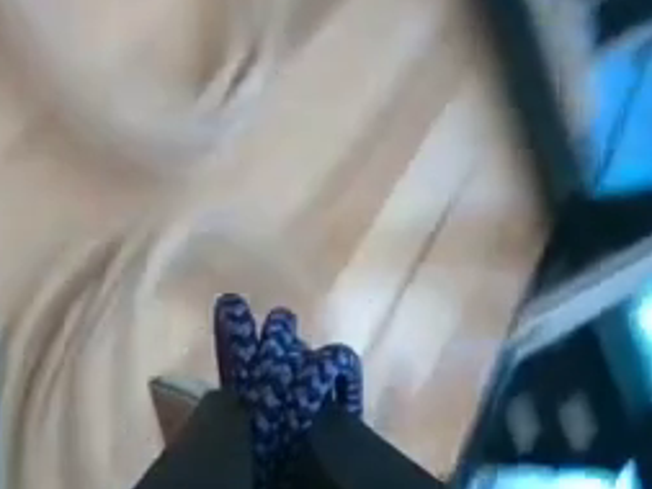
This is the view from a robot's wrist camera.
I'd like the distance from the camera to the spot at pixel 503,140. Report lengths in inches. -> ~22.3 in
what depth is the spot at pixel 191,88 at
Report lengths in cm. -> ~30.6 cm
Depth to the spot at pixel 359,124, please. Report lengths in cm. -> ~40.8 cm
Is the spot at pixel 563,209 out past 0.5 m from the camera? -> yes
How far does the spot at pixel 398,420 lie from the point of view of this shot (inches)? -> ~16.0 in
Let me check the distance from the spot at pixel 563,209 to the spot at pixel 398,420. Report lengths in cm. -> ~26.2 cm
